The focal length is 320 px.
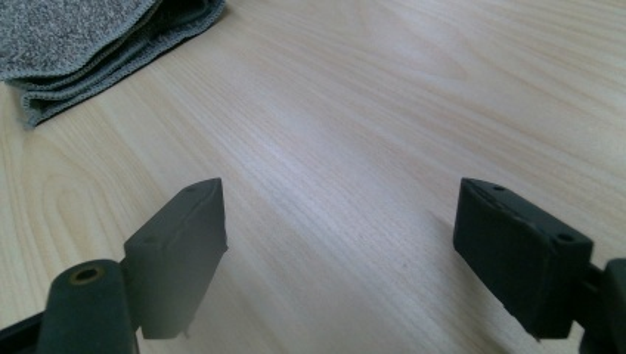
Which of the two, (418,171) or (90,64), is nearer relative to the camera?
(418,171)

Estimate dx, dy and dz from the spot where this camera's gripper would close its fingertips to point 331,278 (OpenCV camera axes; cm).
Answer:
(-0.2, 2.8, -0.4)

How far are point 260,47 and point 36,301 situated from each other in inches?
5.96

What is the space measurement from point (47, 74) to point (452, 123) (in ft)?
0.653

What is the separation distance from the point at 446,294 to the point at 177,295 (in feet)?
0.260

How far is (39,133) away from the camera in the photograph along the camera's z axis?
0.551 ft

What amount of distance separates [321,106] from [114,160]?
0.329 feet

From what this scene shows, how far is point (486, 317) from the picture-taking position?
96mm

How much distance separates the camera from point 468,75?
0.145 meters

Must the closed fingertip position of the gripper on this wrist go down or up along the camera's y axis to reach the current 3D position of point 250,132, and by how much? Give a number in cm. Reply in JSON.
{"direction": "up", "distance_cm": 2.7}

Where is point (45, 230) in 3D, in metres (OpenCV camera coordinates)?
(-0.114, 0.023, 0.135)

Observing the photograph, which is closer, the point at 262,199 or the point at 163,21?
the point at 262,199

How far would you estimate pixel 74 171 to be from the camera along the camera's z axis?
0.150 metres

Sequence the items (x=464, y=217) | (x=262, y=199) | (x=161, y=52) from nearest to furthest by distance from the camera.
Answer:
(x=464, y=217) < (x=262, y=199) < (x=161, y=52)

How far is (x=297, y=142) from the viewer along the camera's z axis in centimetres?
14.0

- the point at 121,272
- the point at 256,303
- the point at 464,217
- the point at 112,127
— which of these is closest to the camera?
the point at 121,272

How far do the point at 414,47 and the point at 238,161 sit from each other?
0.338 ft

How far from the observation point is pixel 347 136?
13.8 centimetres

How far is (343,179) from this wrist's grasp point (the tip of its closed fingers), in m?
0.016

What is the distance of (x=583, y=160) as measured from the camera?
117 millimetres

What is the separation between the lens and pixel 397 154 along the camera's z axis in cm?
13.0

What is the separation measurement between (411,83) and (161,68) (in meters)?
0.136

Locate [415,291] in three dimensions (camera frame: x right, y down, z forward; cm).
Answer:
(3.3, 3.7, 10.3)

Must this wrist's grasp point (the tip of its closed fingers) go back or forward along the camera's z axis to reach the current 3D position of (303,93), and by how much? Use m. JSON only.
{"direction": "forward", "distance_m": 0.042}

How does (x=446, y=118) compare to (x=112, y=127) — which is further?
(x=112, y=127)

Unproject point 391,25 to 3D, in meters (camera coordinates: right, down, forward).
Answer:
(0.042, -0.081, 0.171)

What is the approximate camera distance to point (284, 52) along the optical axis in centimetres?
17.3
